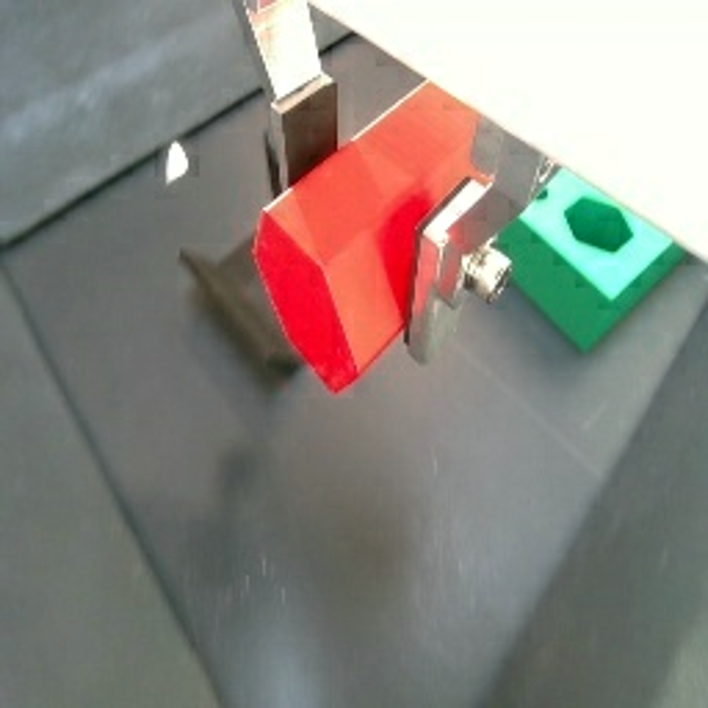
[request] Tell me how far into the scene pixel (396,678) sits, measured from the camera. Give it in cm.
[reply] 24.5 cm
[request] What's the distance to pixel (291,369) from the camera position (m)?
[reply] 0.348 m
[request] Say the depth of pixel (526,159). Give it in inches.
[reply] 3.5 in
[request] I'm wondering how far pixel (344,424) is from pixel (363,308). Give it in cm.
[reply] 21.3 cm
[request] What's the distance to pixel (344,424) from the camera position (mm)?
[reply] 324 mm
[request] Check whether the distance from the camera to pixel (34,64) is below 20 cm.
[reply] no
